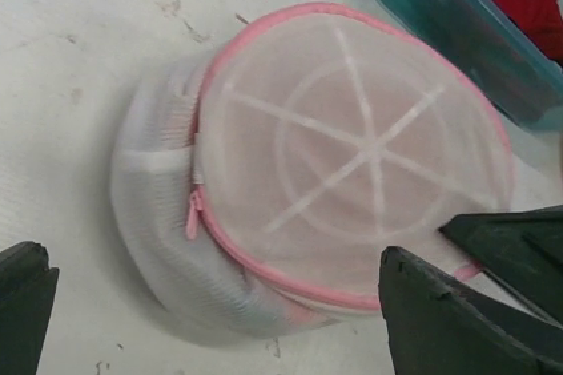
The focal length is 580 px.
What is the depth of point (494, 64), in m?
0.490
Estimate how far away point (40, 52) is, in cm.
30.4
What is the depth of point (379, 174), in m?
0.279
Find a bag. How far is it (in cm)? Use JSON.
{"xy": [312, 144], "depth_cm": 27.2}
